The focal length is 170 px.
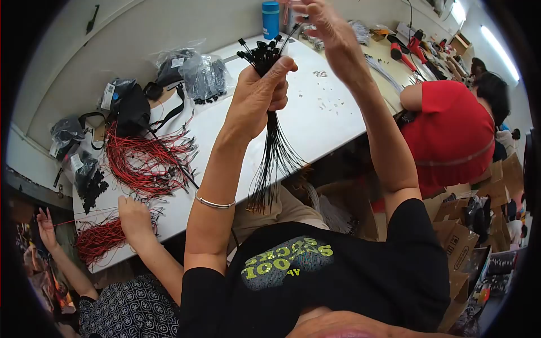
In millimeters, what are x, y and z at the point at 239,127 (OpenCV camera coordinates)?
(-39, -53, 201)

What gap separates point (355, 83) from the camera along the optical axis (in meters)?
0.16

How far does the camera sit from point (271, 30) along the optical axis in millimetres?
528

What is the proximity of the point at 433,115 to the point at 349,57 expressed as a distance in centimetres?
51.0

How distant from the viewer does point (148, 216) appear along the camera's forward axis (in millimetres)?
287

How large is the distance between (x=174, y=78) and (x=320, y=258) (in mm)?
685

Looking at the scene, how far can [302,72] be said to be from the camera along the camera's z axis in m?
0.49

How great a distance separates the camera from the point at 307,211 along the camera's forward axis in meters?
0.58

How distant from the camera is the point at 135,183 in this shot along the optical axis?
14.81 inches

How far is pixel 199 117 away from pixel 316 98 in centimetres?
34.2

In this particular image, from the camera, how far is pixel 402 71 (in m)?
0.64

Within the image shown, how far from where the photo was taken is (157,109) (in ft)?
1.53

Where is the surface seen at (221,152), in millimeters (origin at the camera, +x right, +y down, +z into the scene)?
(-64, -25, 212)

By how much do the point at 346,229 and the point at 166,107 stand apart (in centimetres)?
113.3

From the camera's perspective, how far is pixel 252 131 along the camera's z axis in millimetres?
219

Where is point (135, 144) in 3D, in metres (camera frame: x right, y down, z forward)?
(-0.397, -0.081, 0.384)
